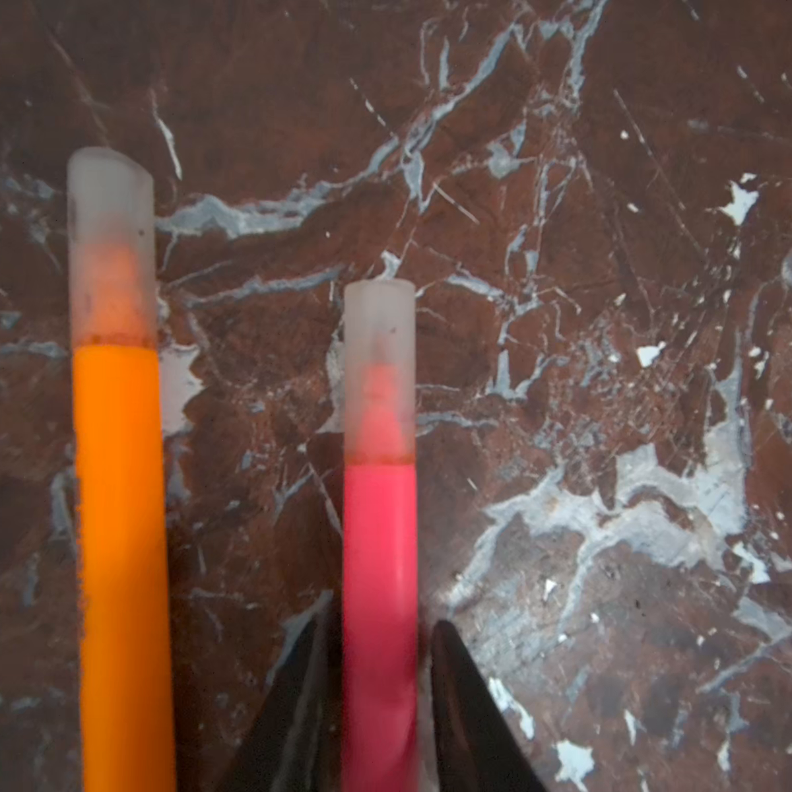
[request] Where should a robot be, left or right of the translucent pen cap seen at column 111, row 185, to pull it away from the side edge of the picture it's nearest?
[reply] right
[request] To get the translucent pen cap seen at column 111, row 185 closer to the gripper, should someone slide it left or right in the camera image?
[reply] right
